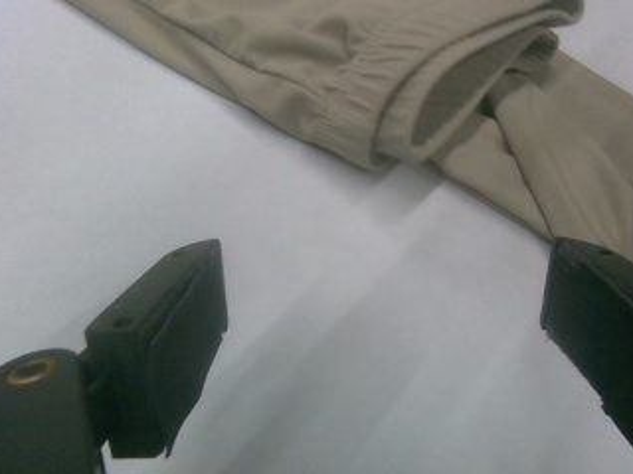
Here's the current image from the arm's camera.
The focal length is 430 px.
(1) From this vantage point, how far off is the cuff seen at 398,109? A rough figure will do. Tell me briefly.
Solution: Approximately 6 in.
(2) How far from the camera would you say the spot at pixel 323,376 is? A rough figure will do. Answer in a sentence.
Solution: The depth is 5 in.
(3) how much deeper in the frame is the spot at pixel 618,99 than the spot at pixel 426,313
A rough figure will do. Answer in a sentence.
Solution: The spot at pixel 618,99 is farther by 2 in.
